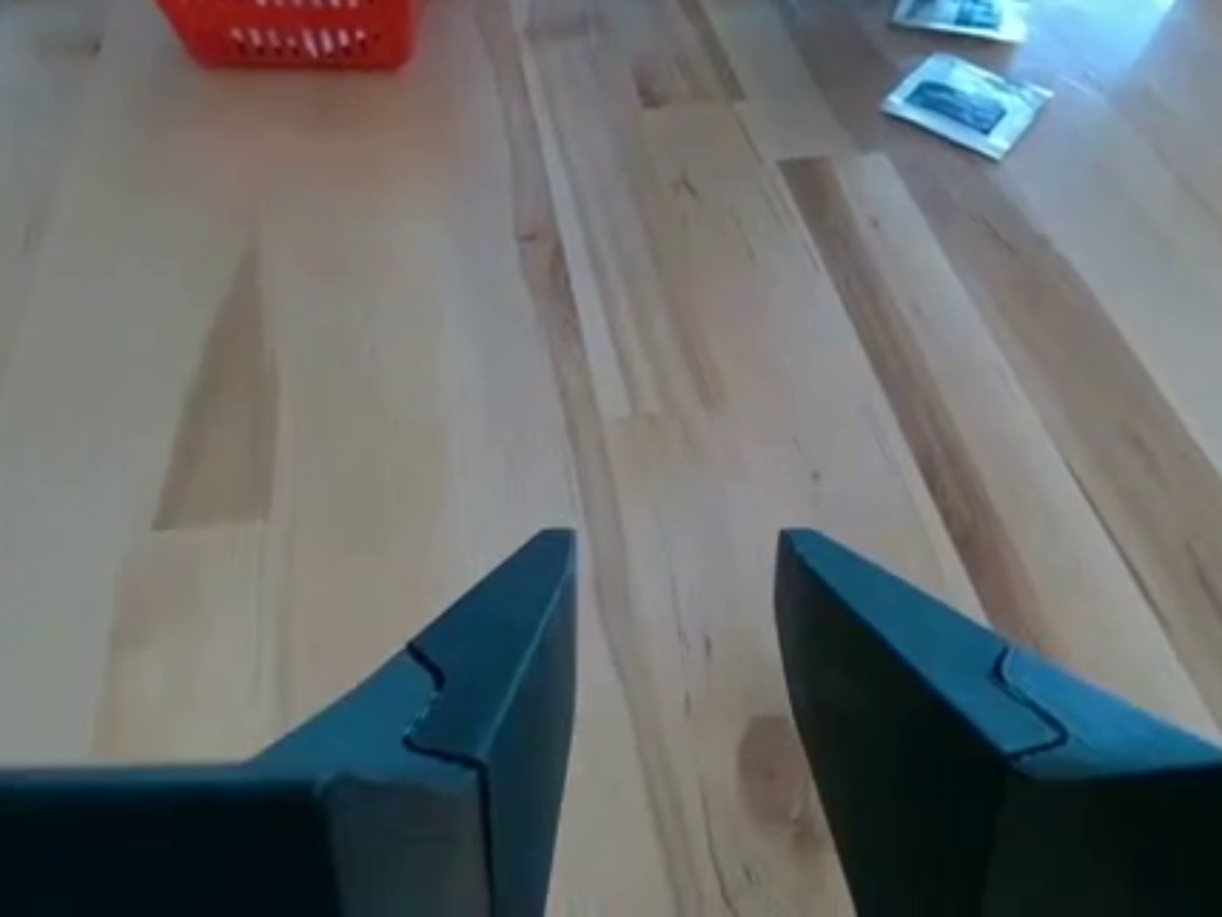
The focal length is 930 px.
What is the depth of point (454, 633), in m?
0.077
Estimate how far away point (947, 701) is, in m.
0.065
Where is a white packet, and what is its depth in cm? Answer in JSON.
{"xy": [955, 101], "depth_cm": 38.2}
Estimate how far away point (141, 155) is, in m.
0.349
